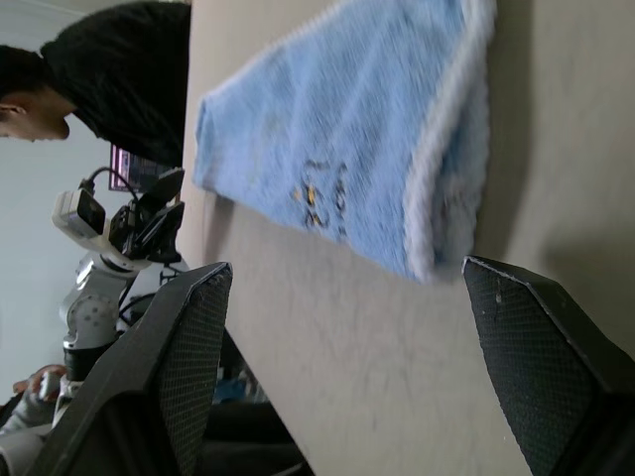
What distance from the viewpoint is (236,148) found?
30.6 cm

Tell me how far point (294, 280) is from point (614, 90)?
0.595 ft

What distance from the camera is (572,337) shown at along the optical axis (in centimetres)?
6.2

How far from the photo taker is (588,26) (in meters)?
0.091

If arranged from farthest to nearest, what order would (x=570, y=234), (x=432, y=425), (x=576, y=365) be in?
1. (x=432, y=425)
2. (x=570, y=234)
3. (x=576, y=365)

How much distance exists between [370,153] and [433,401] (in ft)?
0.295

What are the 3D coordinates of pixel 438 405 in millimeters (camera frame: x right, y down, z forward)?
(42, 57, 132)

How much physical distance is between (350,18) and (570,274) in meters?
0.124

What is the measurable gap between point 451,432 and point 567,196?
0.269ft

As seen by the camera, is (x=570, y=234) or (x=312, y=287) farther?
(x=312, y=287)

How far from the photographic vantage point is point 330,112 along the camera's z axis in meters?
0.169

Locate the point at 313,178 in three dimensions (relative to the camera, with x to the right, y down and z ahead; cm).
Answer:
(0.0, -2.8, 18.6)

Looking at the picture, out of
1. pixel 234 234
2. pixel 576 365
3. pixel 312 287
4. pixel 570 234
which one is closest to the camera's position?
pixel 576 365

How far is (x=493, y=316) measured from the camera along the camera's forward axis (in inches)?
3.44

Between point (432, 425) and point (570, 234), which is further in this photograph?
point (432, 425)

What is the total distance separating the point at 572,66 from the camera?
3.70 inches

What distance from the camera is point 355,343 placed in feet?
0.591

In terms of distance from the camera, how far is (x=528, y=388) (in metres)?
0.073

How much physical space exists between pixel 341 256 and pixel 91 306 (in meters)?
0.400

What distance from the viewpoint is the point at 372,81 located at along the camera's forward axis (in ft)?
0.463

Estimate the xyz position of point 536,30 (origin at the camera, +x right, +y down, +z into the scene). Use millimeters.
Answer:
(59, -55, 102)

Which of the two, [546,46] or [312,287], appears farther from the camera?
[312,287]
